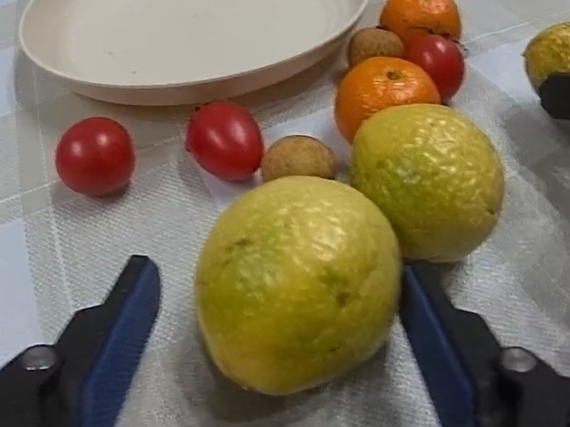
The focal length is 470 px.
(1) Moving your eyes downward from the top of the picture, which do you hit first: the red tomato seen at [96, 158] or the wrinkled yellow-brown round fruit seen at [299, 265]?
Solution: the red tomato
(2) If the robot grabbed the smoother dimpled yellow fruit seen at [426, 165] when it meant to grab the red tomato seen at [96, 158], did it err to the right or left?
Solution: right
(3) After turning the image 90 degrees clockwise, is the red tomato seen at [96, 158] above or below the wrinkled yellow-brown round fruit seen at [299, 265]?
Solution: above
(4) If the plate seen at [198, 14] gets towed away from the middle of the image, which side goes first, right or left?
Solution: left
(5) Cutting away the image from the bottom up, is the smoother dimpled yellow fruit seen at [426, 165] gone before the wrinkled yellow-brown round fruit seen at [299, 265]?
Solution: no
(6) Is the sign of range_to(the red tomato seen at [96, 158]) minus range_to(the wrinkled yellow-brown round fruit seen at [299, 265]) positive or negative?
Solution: positive
